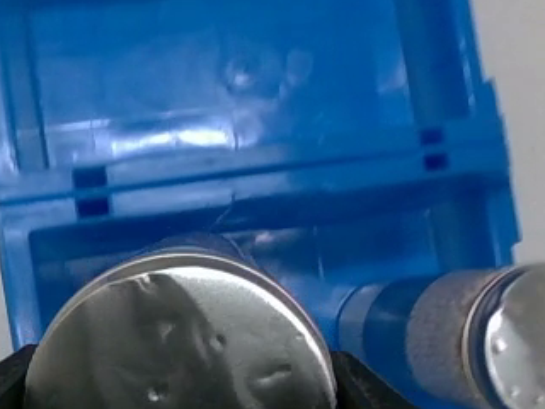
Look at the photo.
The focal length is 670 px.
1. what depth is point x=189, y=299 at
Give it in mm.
116mm.
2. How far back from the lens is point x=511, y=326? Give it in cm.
22.6cm.
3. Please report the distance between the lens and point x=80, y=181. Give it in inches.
9.6in.
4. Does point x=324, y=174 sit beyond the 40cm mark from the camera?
No.
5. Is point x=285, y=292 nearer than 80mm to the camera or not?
No.
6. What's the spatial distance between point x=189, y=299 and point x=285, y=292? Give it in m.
0.019m.
